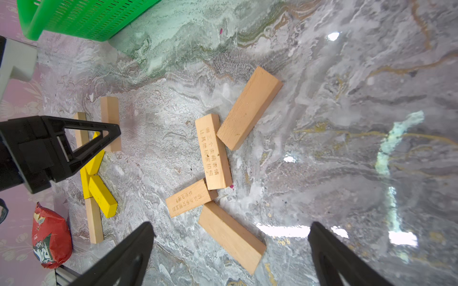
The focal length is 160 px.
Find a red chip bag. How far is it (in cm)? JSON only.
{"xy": [51, 237], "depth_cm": 41.9}
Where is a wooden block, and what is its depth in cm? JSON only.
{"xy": [263, 86], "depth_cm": 14.1}
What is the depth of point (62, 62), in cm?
44.1
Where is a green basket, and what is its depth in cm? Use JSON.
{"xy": [88, 19], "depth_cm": 22.8}
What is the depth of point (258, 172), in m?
0.161
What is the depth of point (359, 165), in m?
0.120
